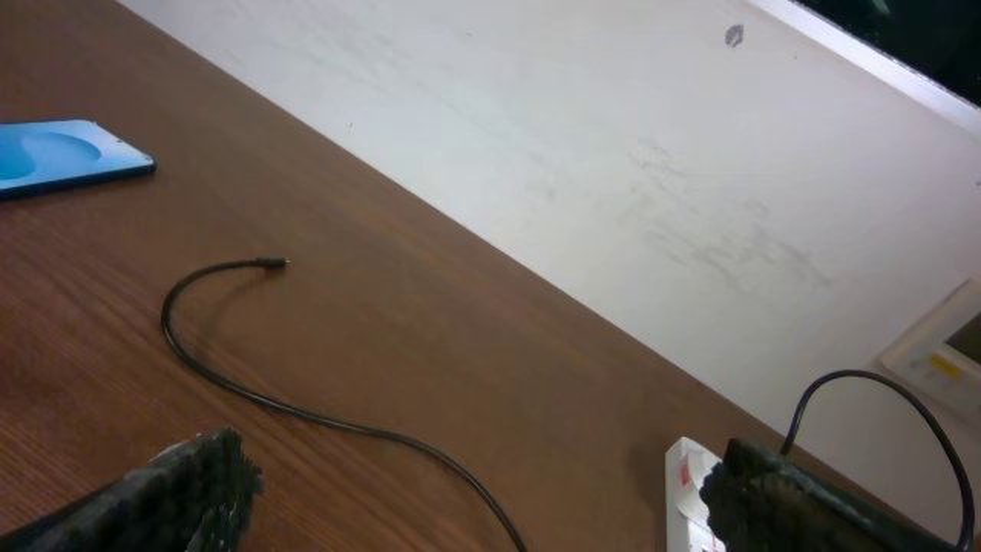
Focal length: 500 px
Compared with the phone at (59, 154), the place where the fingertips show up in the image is lower.
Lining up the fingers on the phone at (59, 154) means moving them 12.4 inches left and 0.1 inches up.
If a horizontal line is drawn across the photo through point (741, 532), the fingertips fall above it.
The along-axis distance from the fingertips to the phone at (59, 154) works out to 11.4 inches.
